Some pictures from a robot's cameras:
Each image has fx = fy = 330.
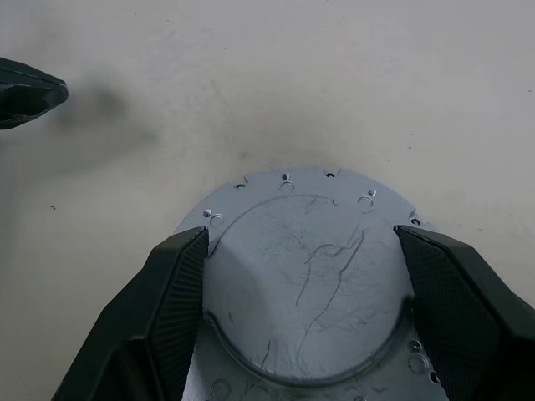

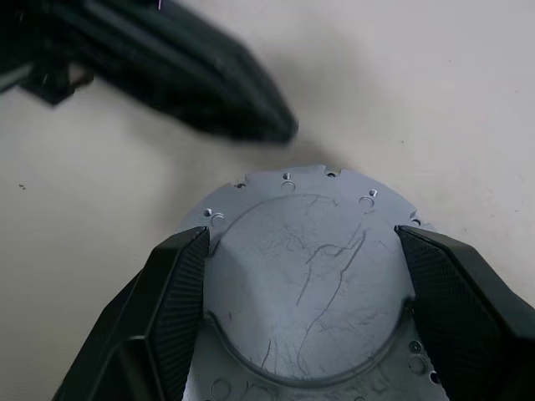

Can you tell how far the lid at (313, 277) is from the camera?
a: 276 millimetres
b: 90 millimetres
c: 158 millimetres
b
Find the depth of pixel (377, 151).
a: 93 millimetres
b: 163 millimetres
b
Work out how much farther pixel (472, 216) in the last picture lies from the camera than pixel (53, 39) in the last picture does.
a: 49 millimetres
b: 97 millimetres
a
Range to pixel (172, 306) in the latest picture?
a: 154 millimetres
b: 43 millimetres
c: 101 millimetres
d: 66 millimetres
d
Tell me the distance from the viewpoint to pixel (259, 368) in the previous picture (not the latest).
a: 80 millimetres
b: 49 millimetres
a
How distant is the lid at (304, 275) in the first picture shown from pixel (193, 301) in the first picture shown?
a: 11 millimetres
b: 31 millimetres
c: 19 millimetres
b
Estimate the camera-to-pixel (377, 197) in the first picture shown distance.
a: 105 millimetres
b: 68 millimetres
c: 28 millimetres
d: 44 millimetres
a
